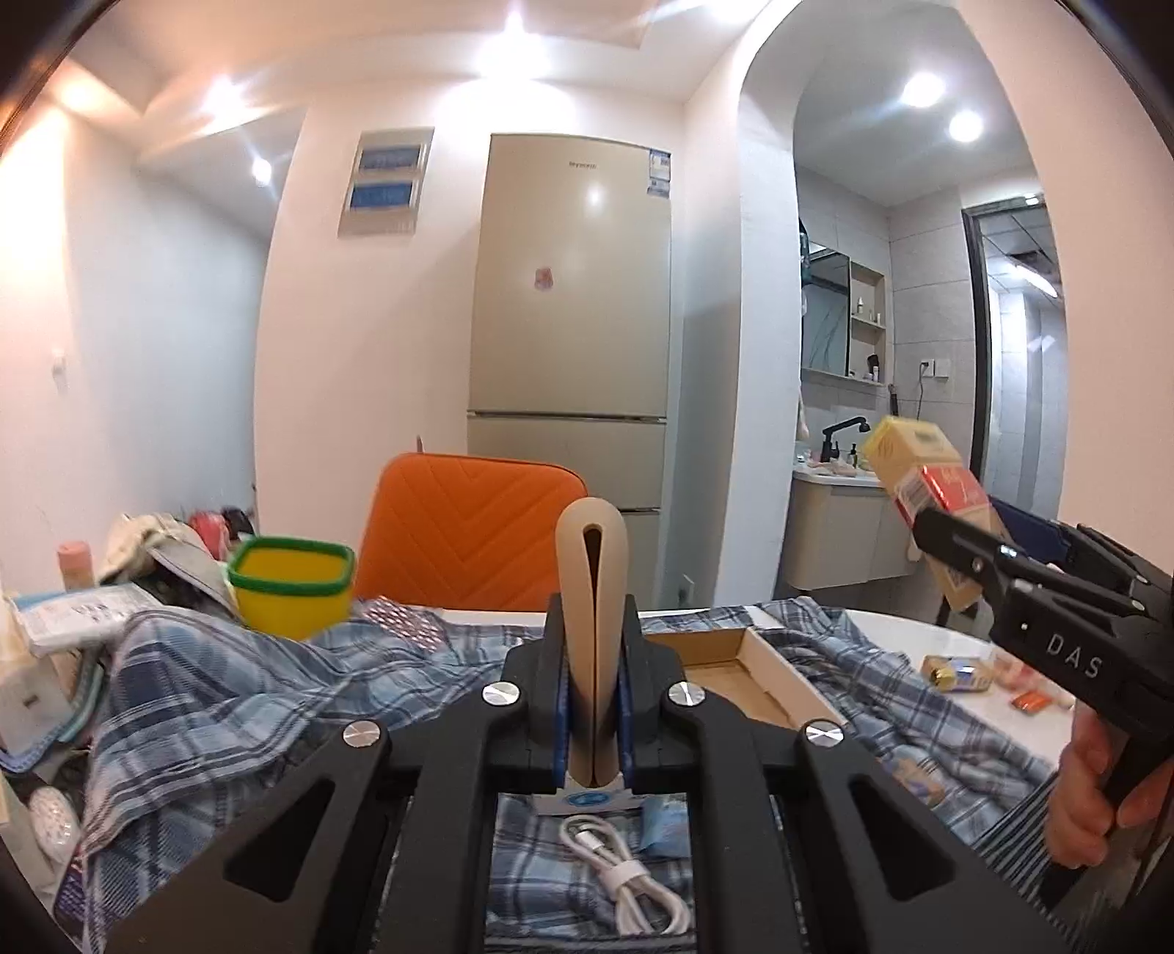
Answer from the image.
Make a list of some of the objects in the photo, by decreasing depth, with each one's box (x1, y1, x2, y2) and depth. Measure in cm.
1. beige refrigerator: [468, 134, 671, 608], 110.5 cm
2. orange chair: [354, 453, 587, 611], 63.9 cm
3. open cardboard box: [646, 628, 845, 729], 43.8 cm
4. yellow green basket: [228, 536, 355, 640], 35.9 cm
5. blue plastic packet: [640, 795, 690, 859], 21.9 cm
6. white cable: [560, 815, 691, 936], 20.7 cm

